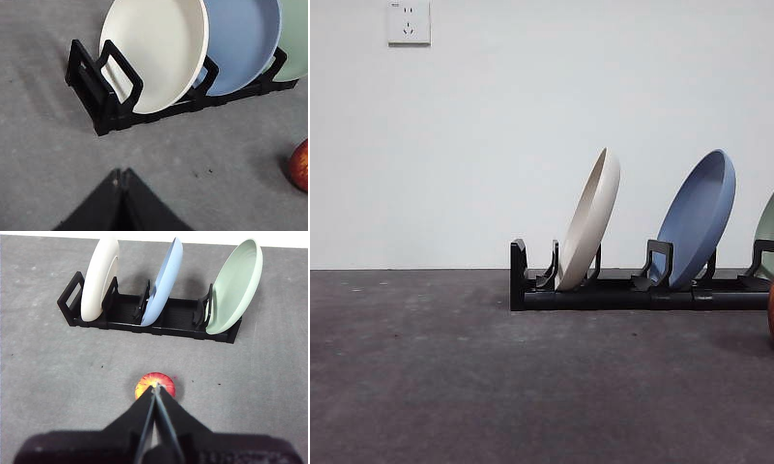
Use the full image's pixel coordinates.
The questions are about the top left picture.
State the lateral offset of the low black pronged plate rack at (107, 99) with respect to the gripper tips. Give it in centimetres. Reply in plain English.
The off-center distance of the low black pronged plate rack at (107, 99) from the gripper centerline is 1.9 centimetres to the left.
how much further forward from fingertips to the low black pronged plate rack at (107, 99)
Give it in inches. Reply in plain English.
The low black pronged plate rack at (107, 99) lies ahead of the gripper tips, along the gripper axis, by 15.0 inches.
